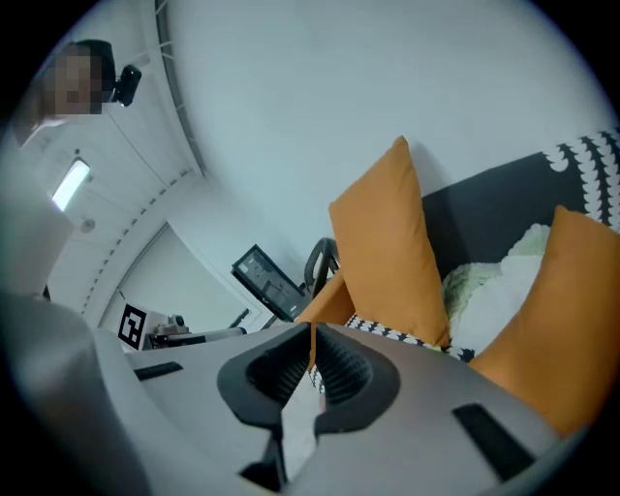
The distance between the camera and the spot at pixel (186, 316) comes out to 203 cm.
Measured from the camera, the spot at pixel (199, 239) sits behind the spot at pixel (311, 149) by 154 cm.
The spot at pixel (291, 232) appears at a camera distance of 145 cm.
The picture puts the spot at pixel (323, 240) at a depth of 101 cm.
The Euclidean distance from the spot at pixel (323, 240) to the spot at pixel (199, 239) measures 227 cm.
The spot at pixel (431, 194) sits 35 cm from the camera.
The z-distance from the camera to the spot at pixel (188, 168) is 189 cm.
